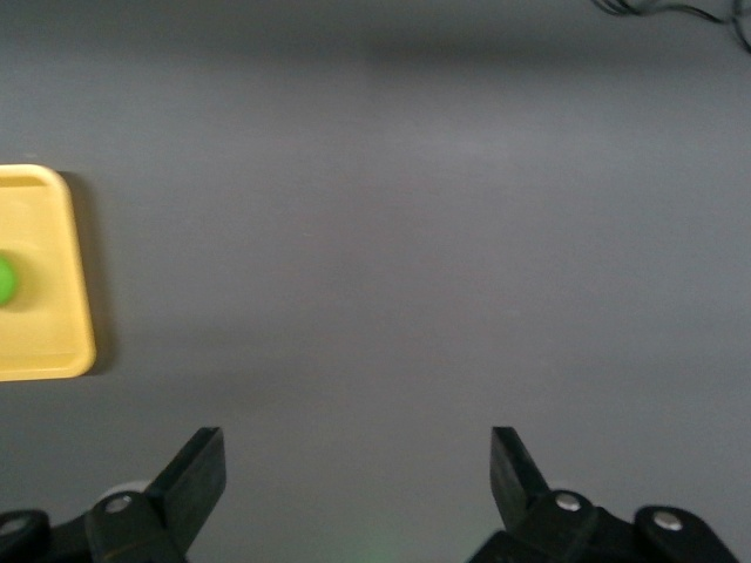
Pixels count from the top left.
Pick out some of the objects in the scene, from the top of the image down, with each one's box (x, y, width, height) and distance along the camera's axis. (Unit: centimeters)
- yellow tray: [0, 165, 95, 216], 58.7 cm
- green ball: [0, 256, 18, 50], 54.8 cm

